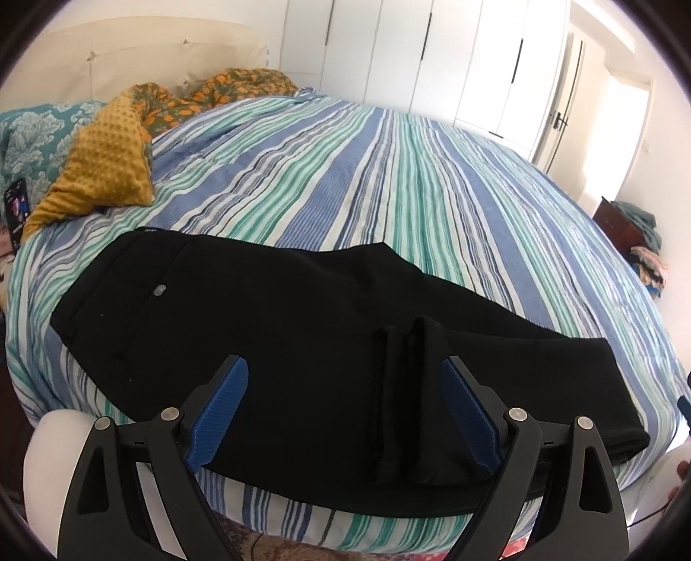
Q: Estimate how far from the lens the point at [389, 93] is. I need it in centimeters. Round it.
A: About 164 cm
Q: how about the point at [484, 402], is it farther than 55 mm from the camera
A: Yes
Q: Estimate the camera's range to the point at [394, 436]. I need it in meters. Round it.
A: About 0.13 m
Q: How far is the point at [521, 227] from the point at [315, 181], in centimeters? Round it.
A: About 39 cm
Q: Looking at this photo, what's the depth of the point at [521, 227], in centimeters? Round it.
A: About 41 cm
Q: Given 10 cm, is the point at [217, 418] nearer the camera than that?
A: Yes
